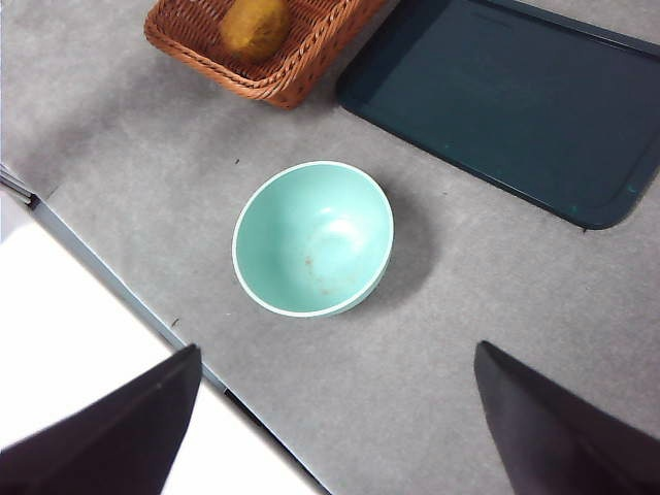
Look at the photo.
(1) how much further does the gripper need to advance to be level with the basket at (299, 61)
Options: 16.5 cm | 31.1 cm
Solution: 31.1 cm
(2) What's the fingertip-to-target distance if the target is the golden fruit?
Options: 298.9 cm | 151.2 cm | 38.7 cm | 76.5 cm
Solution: 38.7 cm
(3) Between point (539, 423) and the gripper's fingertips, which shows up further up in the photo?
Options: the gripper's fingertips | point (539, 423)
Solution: the gripper's fingertips
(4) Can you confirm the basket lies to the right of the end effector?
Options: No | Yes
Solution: No
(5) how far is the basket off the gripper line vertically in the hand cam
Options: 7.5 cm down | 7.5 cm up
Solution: 7.5 cm up
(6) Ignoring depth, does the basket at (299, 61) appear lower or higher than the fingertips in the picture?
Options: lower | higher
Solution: higher
